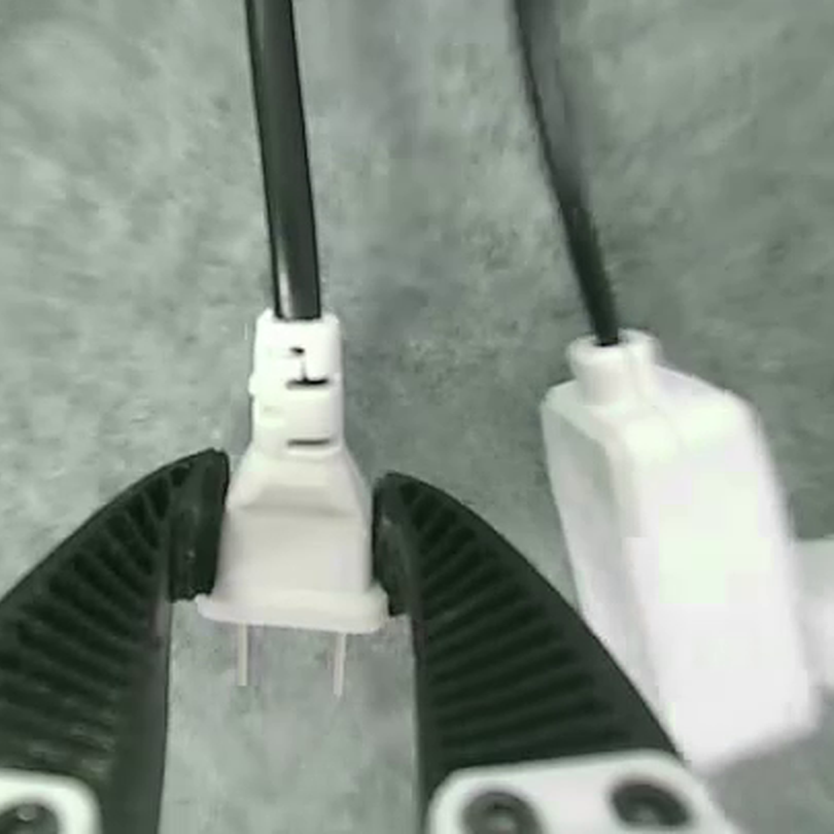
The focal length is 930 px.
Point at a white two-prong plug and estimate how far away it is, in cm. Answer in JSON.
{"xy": [295, 540], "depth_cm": 11.8}
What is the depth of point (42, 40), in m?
0.123
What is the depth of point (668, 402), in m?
0.116
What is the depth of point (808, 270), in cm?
13.4
